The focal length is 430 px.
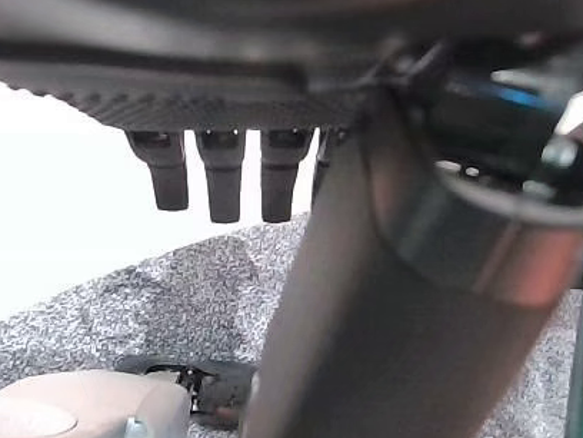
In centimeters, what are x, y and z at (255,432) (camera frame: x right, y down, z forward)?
(-0.6, 3.6, 7.1)

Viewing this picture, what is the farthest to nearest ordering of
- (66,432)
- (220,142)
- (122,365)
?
(122,365) → (66,432) → (220,142)

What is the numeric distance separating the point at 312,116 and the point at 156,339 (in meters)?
0.441

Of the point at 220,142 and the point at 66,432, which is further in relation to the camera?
the point at 66,432

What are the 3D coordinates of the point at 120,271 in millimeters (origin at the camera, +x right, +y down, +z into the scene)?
(-192, 59, 470)

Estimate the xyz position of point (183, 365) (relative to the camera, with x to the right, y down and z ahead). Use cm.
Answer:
(-11.0, 14.9, 42.8)

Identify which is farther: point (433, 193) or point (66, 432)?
point (66, 432)

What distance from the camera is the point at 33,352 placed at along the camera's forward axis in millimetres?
426

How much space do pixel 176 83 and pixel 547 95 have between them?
0.149 ft

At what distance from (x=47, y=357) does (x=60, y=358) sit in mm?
13

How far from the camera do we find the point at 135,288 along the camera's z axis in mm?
468

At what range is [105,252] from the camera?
18.61 inches

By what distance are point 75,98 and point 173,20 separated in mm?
24

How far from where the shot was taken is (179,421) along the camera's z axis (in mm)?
281

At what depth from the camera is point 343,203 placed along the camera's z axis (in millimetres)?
55

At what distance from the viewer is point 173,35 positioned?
0.052 m

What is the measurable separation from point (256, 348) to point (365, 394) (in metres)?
0.447

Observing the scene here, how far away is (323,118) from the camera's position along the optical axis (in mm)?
69

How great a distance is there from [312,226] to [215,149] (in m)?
0.080

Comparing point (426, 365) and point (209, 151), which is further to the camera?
point (209, 151)

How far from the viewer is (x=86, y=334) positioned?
1.450 ft

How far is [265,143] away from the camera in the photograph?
0.146 meters

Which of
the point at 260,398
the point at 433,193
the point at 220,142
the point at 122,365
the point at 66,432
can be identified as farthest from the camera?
the point at 122,365
